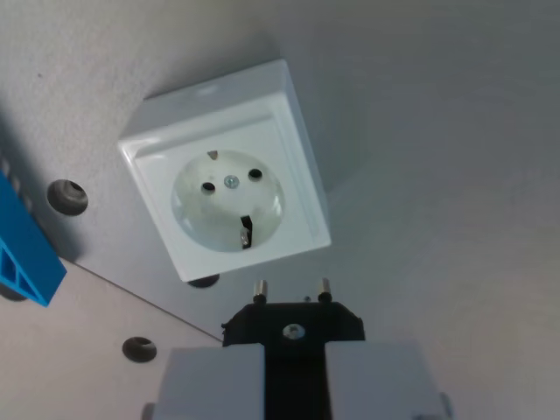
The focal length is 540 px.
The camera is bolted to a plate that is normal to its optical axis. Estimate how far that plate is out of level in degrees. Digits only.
27
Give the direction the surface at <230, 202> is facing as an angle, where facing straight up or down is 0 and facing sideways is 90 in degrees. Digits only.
9
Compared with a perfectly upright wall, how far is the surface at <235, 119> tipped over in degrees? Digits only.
61
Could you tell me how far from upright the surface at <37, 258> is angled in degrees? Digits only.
0
